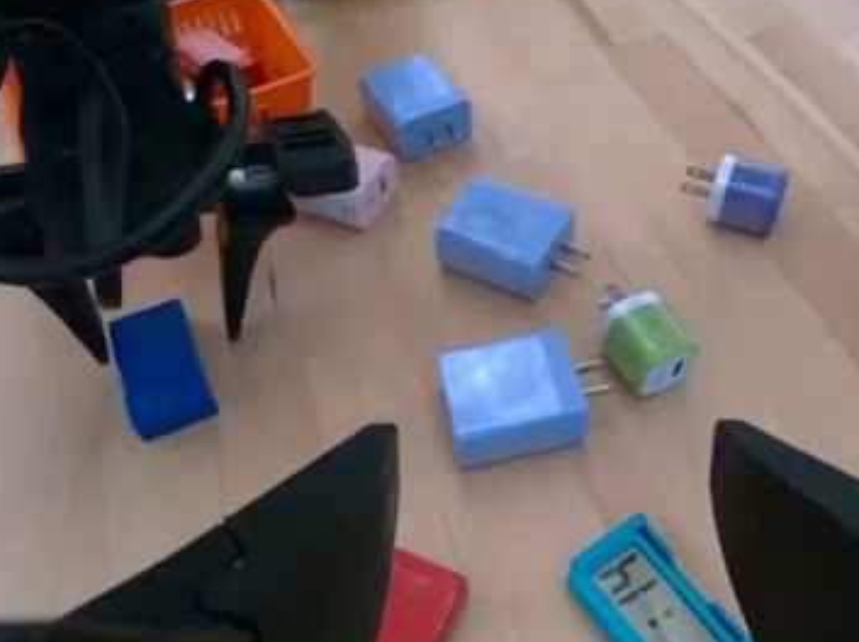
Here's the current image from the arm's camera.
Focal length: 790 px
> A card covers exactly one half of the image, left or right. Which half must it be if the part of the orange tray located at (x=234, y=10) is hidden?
left
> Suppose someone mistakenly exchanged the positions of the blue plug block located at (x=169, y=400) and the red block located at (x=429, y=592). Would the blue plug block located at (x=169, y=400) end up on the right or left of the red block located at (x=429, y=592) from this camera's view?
right
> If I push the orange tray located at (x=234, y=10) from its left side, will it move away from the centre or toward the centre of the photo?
toward the centre
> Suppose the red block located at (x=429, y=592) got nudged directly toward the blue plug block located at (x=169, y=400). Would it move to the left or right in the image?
left
